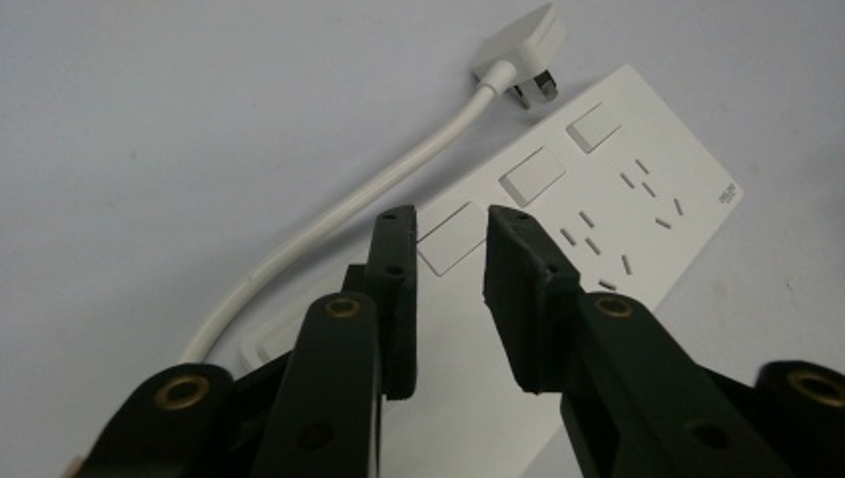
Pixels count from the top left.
If the items were listed from top to bottom as they appear in the image, would the plug come after the switch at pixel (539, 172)?
No

Suppose the planner mirrors the frame horizontally. Which side, right or left, holds the power strip?
Left

Would nudging the camera leftward bring the power strip closer to the middle of the view?
No

